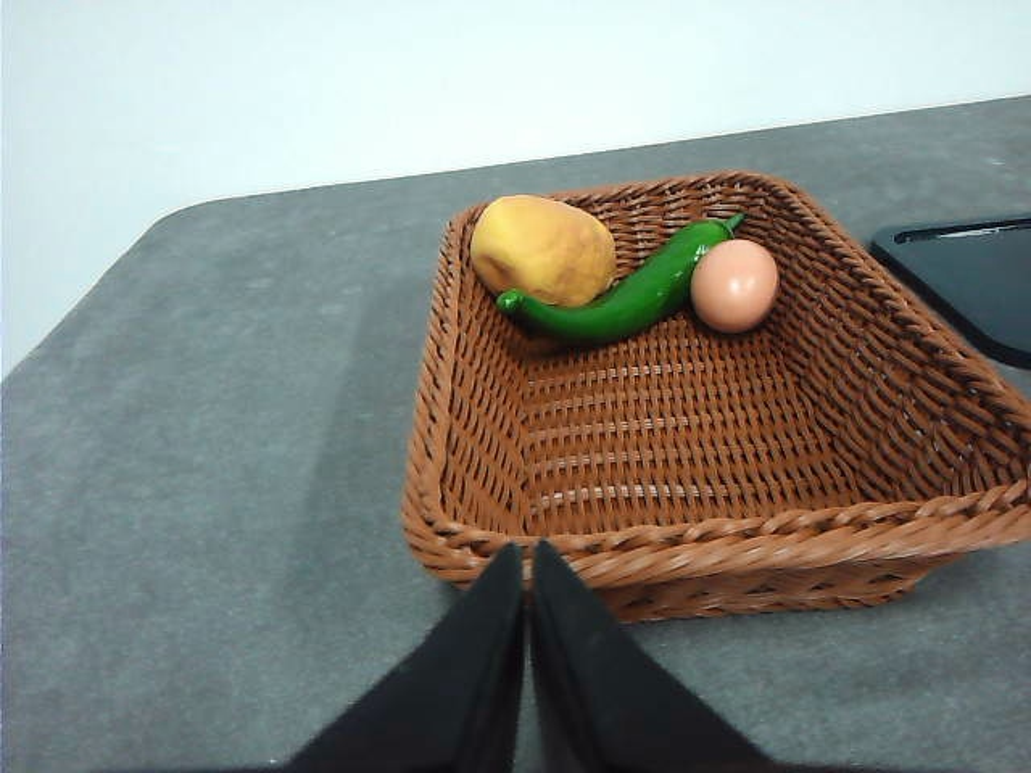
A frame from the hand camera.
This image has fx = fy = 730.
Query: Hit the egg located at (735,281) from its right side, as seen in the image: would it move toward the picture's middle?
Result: yes
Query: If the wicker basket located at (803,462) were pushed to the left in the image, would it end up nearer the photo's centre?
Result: yes
